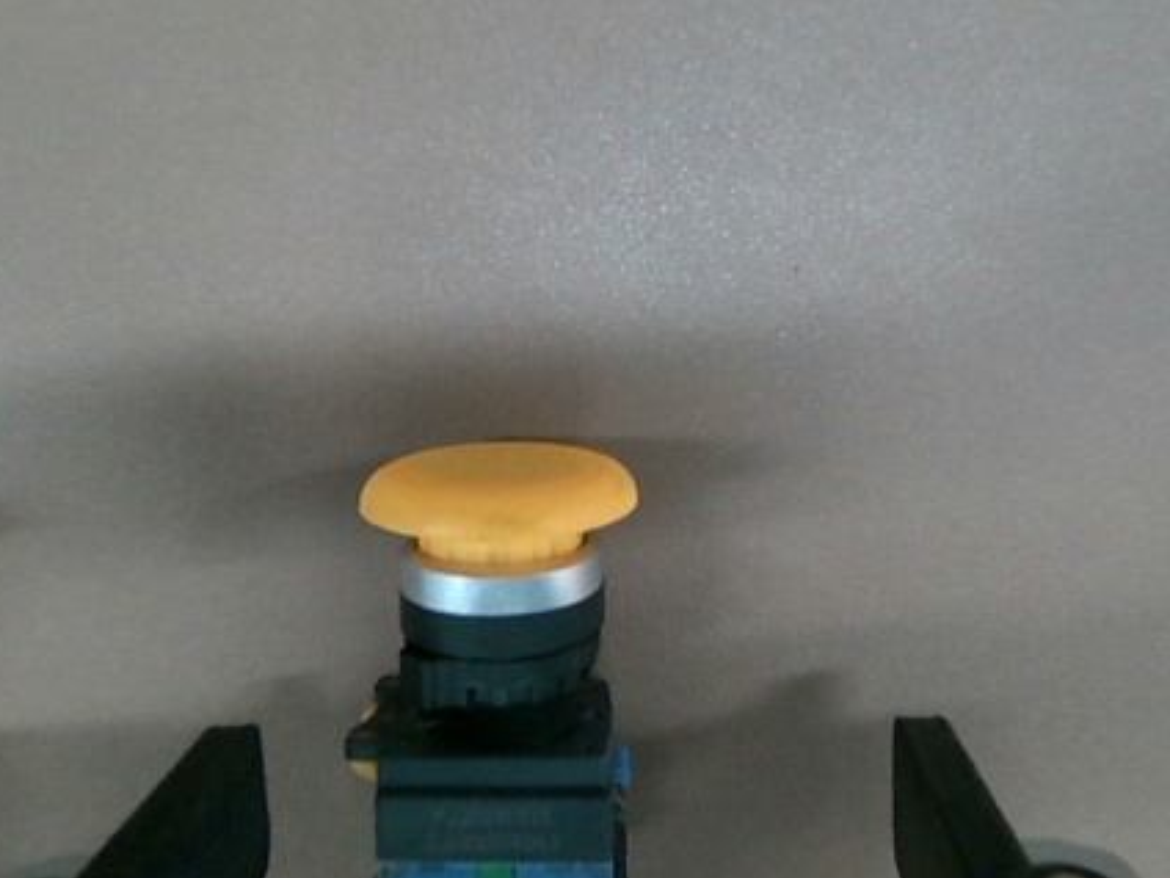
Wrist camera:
1. Give the true size of the yellow button along its longest axis. (in meters) Leave out the unit.
0.040
2. how far away is the yellow button from the camera in this shot
(in meters) Leave out the unit.
0.154
